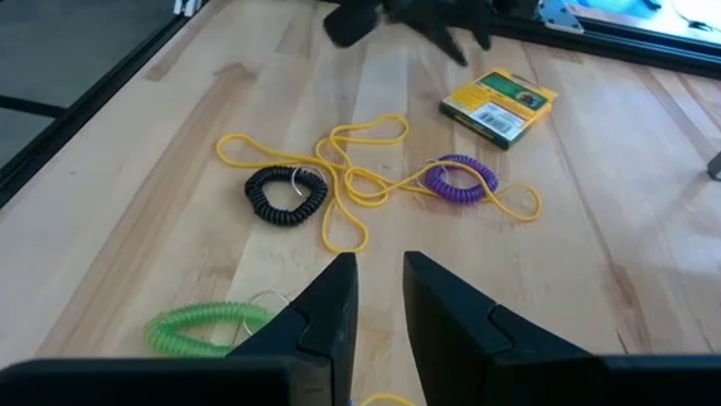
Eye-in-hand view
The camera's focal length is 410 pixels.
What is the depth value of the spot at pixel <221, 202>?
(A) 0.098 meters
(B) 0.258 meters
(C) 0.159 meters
B
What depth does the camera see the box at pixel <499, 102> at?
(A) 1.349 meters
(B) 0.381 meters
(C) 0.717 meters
B
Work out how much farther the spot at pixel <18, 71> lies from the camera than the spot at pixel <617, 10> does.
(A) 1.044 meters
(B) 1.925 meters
A
